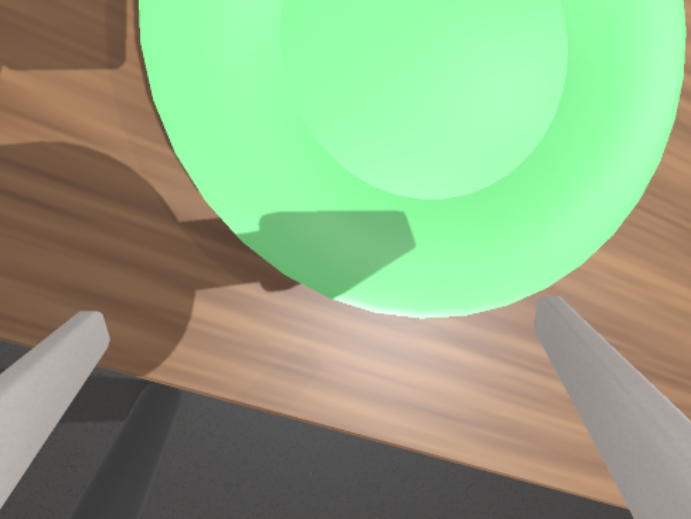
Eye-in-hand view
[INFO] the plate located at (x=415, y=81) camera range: 6.7 inches
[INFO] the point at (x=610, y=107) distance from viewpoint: 7.0 inches
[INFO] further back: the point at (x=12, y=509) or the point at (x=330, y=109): the point at (x=12, y=509)
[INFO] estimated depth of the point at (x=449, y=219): 6.9 inches
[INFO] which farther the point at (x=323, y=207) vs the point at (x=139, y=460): the point at (x=139, y=460)
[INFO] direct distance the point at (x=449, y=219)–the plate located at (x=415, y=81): 2.1 inches
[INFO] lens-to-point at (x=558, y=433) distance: 8.1 inches
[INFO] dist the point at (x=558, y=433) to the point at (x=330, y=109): 6.6 inches
